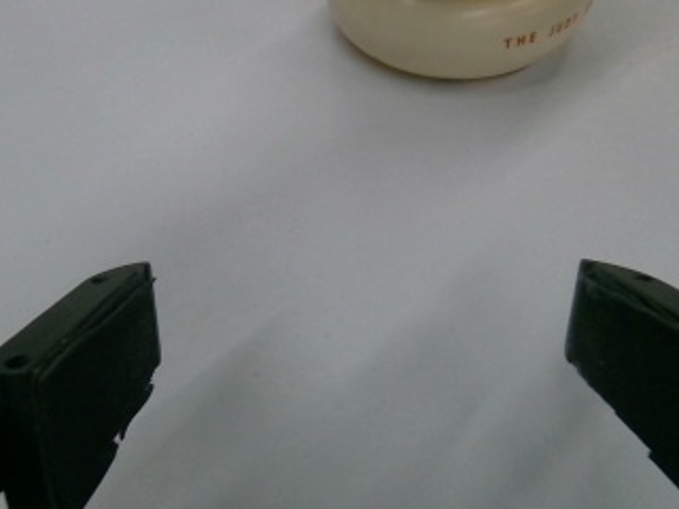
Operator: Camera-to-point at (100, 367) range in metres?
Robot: 0.068
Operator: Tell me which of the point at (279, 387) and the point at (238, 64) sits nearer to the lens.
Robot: point at (279, 387)
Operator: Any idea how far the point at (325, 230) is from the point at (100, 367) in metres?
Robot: 0.086
